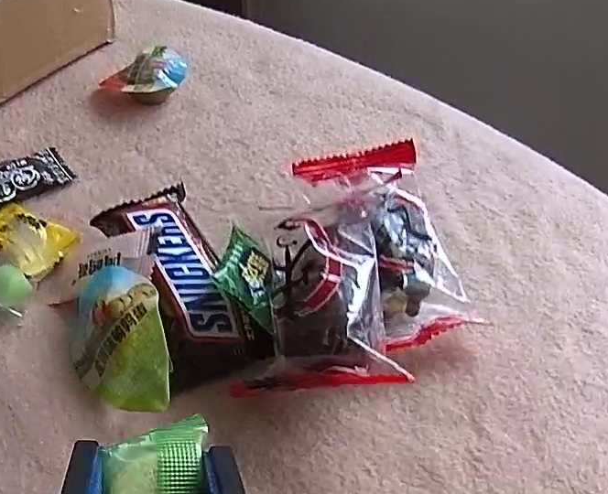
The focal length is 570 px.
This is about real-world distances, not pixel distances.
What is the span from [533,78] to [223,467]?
69.7 centimetres

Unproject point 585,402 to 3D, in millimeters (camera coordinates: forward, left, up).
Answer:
(194, -113, -54)

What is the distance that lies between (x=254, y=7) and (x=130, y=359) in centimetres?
81.6

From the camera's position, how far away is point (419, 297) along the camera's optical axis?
0.629ft

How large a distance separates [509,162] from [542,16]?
451mm

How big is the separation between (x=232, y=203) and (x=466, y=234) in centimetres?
10.2

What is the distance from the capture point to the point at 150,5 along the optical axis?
36.2cm

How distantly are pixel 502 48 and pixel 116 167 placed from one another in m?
0.595

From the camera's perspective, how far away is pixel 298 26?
83.8cm

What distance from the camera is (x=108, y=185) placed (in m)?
0.234

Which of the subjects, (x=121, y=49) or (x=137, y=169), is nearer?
(x=137, y=169)

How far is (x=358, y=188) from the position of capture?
0.211 m

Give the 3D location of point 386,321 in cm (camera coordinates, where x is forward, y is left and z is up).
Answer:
(19.0, -2.9, -2.4)

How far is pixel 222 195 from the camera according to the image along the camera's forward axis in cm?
23.7

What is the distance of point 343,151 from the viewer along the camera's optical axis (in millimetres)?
269

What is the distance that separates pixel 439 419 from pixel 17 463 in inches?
5.38

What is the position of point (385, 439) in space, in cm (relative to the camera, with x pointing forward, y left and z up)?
(17.3, -2.8, -6.0)

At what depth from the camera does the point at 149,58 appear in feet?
0.905

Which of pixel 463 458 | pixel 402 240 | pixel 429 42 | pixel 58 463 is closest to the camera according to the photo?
pixel 58 463

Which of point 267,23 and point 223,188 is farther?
point 267,23

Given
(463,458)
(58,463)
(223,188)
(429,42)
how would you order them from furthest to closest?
(429,42)
(223,188)
(463,458)
(58,463)

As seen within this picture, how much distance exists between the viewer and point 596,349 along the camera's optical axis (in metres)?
0.211

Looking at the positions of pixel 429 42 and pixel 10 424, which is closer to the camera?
pixel 10 424
